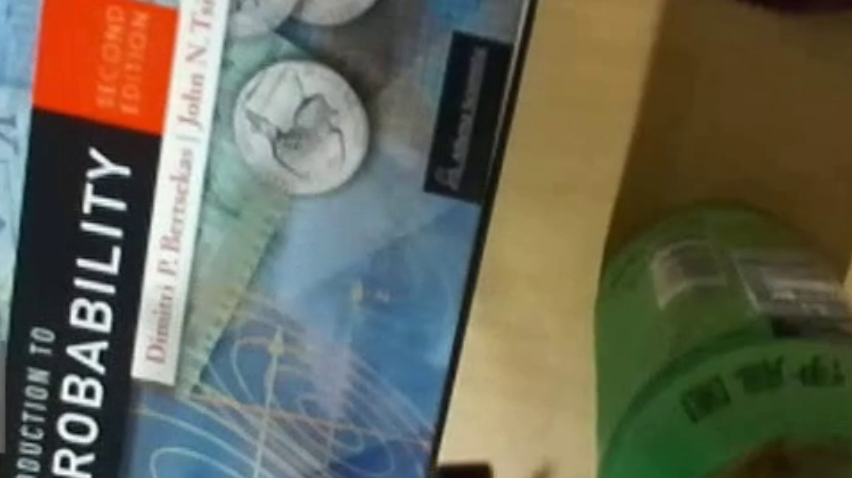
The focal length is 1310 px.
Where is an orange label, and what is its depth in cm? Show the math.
Pixel: (107, 34)
Opposite edges: (38, 44), (169, 70)
Size in the image = sqrt((169 - 38)**2 + (70 - 44)**2) = 134 px
Actual size ~ 3.1 cm
Distance = focal length * actual size / size in the image = 1310 * 3.1 / 134 = 30.3 cm
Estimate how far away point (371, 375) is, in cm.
34.2
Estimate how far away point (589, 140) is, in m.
0.35
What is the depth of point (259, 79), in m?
0.32
